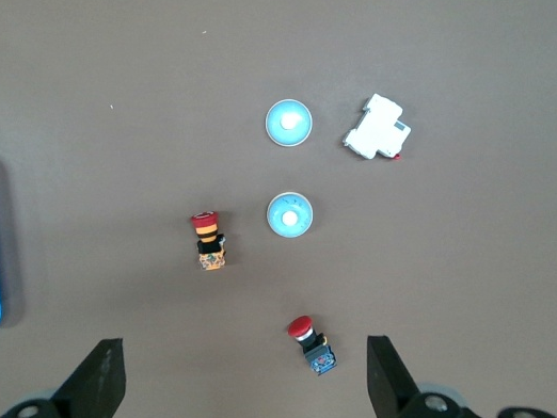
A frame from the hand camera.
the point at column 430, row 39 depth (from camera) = 55 cm
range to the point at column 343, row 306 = 61 cm
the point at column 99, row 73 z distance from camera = 57 cm
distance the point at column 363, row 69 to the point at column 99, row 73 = 37 cm
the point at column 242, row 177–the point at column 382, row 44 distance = 27 cm
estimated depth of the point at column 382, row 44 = 55 cm
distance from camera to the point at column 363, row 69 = 56 cm
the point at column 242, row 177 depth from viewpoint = 59 cm
